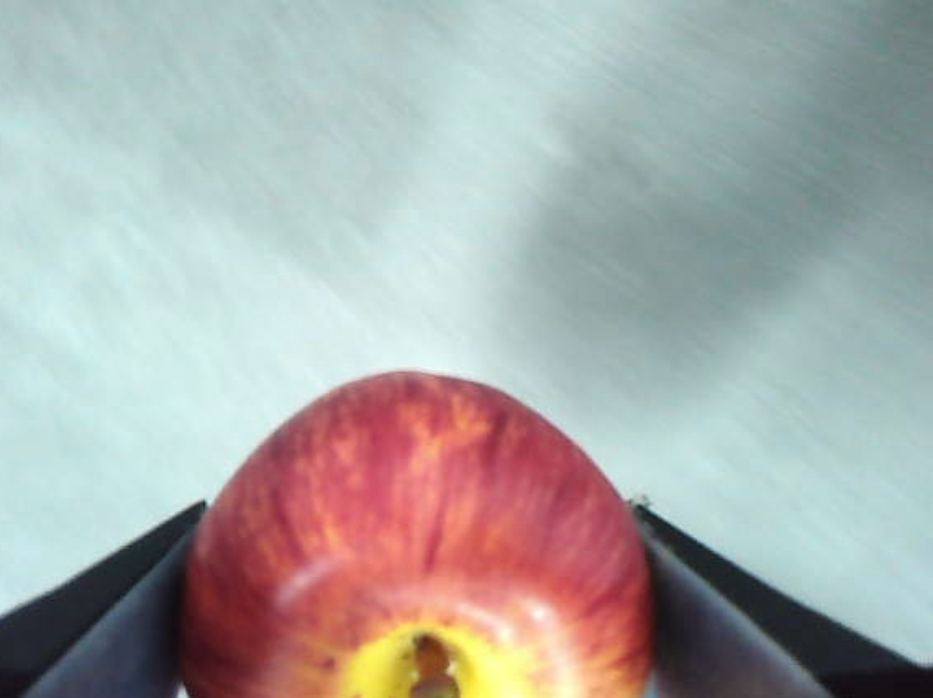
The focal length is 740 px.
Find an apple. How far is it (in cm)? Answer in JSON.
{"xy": [417, 551], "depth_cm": 9.1}
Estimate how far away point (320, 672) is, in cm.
9.2
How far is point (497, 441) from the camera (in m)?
0.099
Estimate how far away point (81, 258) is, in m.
0.250
